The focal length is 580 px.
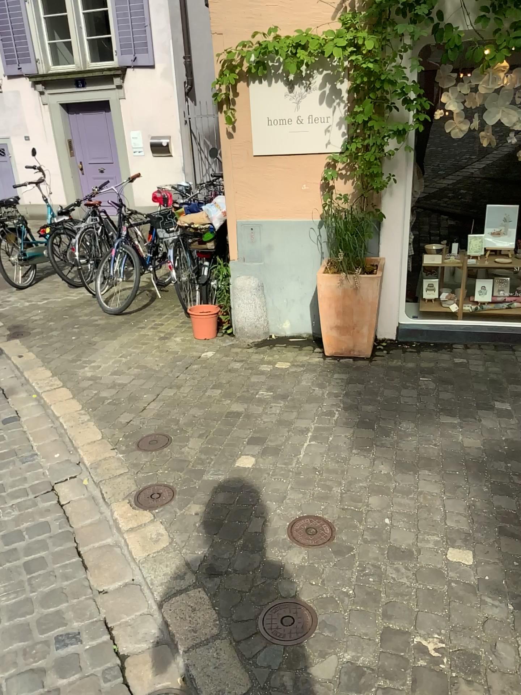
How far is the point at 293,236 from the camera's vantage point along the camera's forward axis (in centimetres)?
420

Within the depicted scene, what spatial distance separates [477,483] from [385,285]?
6.25ft

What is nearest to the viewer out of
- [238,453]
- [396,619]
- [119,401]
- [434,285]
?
[396,619]

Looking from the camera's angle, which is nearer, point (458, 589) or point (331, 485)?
point (458, 589)

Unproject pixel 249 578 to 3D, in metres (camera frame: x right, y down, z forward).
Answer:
(-0.03, 0.83, 2.02)

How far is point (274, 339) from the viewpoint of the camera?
14.8 ft

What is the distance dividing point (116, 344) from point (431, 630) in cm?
328

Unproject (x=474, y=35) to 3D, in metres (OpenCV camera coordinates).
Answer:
(1.26, -1.78, 3.37)

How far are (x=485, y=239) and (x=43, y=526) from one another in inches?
139

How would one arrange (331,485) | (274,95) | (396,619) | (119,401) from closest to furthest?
1. (396,619)
2. (331,485)
3. (119,401)
4. (274,95)

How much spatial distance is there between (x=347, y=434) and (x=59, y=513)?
143 cm

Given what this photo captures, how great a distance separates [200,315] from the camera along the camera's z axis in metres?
4.55

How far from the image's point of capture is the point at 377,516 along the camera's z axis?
91.3 inches

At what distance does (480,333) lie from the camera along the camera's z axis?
4230mm

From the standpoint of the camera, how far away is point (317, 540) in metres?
2.18

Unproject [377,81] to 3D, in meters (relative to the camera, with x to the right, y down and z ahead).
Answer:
(0.72, -1.57, 3.51)

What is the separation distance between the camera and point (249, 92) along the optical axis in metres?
3.84

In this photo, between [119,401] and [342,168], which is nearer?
[119,401]

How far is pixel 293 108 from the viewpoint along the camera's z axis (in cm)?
382

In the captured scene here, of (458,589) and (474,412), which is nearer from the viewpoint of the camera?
(458,589)

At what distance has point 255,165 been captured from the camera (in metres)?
4.07

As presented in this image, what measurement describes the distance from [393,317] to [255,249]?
115cm

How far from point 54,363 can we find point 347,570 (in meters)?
2.88
